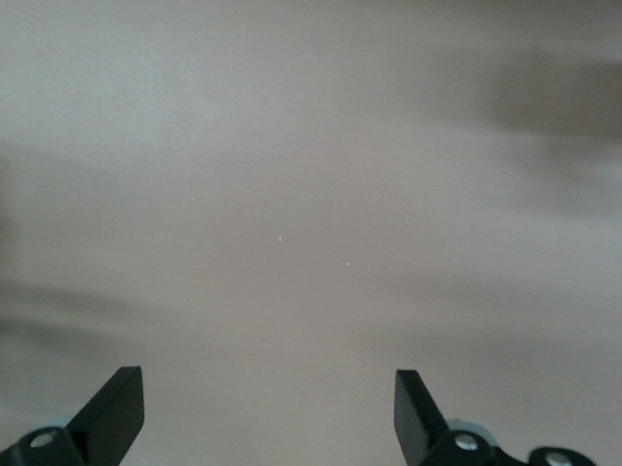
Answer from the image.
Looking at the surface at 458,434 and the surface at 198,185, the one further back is the surface at 198,185.
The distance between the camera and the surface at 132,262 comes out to sixty centimetres.
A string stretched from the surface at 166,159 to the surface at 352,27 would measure thirty centimetres.
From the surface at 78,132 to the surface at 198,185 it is eighteen centimetres.
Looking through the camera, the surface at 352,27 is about fifty-four centimetres away.
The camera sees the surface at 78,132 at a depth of fifty-seven centimetres.
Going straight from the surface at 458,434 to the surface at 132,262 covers fifty-seven centimetres.
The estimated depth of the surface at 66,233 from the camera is sixty centimetres.
